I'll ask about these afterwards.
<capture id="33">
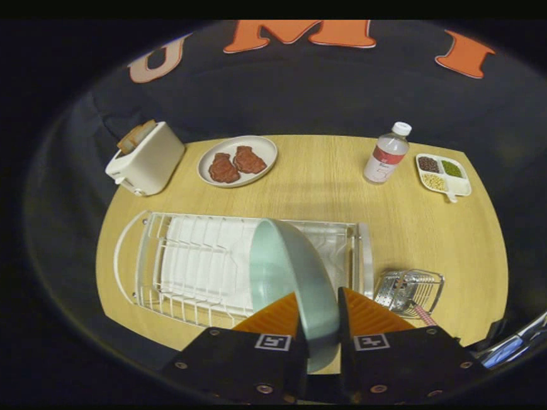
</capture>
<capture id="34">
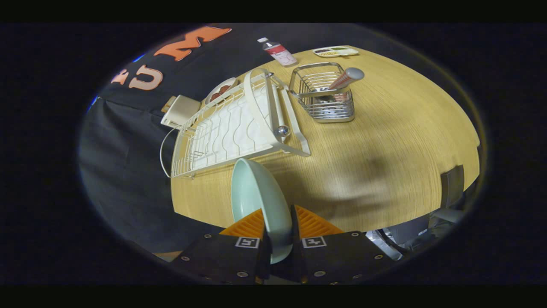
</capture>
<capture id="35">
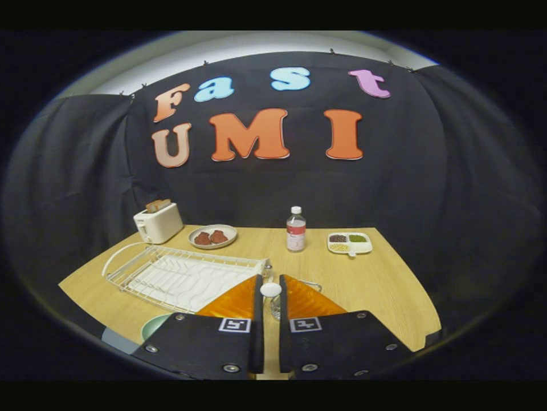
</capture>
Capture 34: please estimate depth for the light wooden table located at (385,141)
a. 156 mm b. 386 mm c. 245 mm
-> a
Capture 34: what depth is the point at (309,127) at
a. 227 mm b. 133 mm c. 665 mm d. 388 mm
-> a
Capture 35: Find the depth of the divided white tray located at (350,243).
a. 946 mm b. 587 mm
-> b
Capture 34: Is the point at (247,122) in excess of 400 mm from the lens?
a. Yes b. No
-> b
